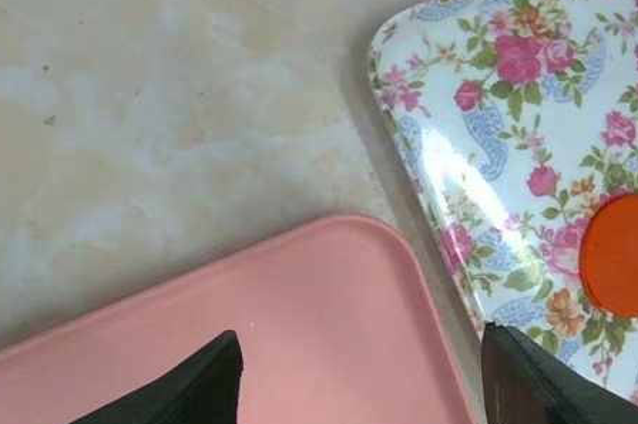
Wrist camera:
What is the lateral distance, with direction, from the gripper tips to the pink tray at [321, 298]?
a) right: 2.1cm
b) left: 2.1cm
b) left: 2.1cm
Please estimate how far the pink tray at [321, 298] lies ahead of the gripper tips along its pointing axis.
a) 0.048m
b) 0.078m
b) 0.078m
